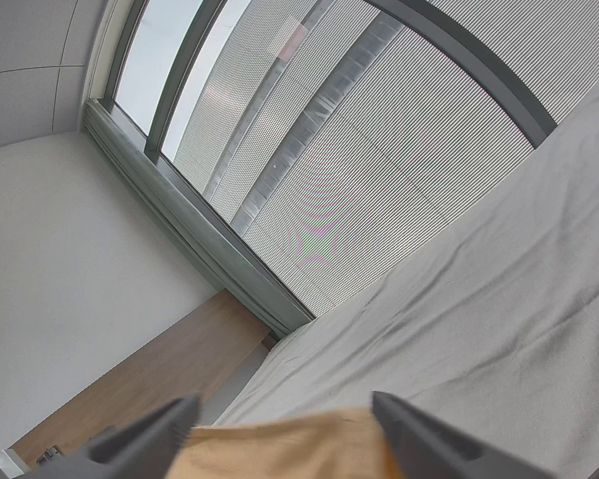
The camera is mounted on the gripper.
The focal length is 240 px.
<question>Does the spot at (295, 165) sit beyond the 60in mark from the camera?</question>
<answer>no</answer>
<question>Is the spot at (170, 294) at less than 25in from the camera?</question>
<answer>no</answer>
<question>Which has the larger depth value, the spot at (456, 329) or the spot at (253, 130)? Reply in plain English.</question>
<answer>The spot at (253, 130) is farther.</answer>
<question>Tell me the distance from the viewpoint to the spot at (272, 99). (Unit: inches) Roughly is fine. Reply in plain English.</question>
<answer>Roughly 44in.</answer>
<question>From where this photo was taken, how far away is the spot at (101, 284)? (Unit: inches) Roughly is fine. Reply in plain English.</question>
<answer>Roughly 40in.</answer>
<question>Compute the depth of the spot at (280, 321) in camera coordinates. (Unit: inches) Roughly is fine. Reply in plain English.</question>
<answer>Roughly 51in from the viewpoint.</answer>
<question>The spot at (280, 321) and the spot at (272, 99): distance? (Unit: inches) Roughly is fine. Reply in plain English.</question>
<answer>They're about 46in apart.</answer>
